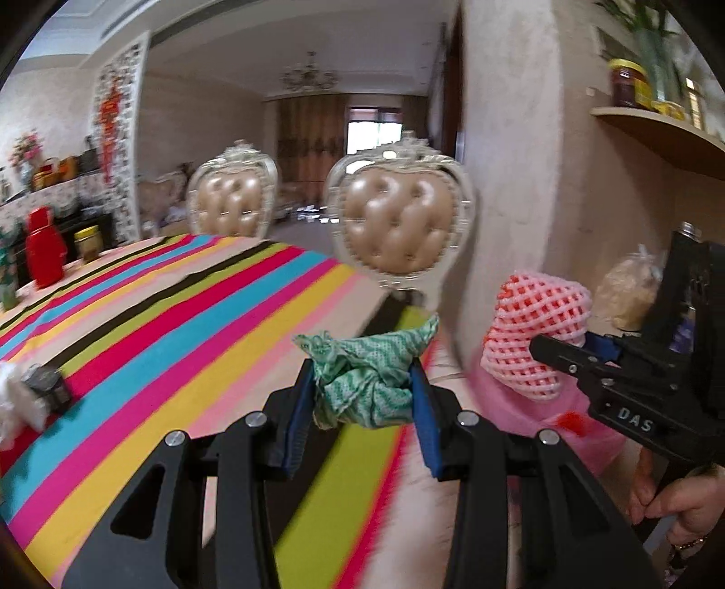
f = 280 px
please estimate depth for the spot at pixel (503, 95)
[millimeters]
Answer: 578 mm
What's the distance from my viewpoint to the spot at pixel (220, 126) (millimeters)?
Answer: 3476 mm
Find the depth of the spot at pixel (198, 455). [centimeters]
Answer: 6.1 cm
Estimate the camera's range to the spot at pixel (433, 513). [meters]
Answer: 0.147 m
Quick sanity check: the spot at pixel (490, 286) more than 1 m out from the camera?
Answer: No
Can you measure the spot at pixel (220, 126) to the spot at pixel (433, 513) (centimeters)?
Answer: 501.9 cm
